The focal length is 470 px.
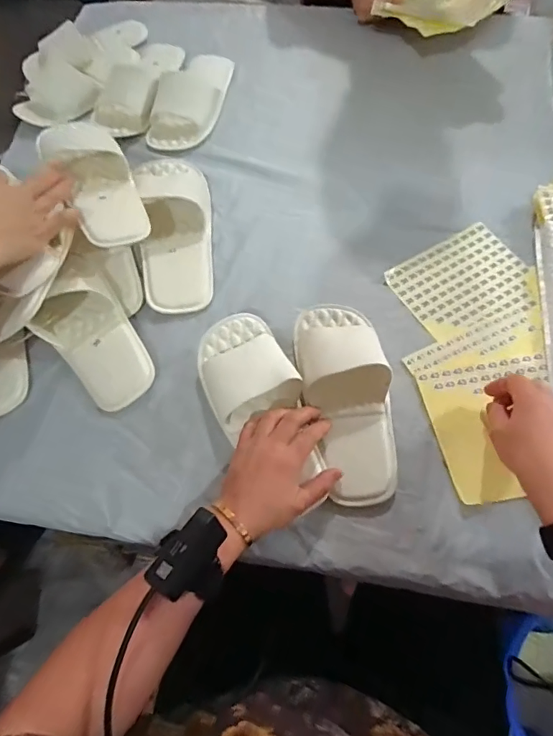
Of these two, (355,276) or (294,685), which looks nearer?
(294,685)

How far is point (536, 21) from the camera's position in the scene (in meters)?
0.823

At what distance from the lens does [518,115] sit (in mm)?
724

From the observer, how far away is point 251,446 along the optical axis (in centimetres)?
48.1

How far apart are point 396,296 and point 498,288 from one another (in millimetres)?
130

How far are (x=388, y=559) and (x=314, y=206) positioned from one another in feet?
1.552

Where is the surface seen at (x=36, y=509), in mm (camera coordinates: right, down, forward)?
(-261, 154, 509)

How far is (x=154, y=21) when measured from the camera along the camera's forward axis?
2.856 ft

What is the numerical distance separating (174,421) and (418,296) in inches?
13.30

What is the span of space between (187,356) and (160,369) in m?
0.035

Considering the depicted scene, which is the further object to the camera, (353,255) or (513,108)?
(513,108)

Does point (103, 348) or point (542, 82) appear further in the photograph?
point (542, 82)

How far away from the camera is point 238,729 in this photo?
323 millimetres

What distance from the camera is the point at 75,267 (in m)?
0.572

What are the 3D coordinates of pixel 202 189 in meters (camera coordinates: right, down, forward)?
(-0.107, -0.261, 0.682)

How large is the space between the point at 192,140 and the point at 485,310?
514mm

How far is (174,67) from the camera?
31.82 inches

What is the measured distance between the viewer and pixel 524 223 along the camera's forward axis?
0.630 m

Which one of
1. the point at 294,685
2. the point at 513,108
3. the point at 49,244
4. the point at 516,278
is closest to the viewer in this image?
the point at 294,685

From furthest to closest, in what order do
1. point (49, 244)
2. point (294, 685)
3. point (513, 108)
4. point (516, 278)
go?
point (513, 108)
point (516, 278)
point (49, 244)
point (294, 685)

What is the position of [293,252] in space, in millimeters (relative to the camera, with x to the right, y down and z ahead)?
(23, -157, 636)

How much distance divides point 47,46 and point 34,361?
0.600 m

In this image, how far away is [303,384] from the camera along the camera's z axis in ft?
1.682
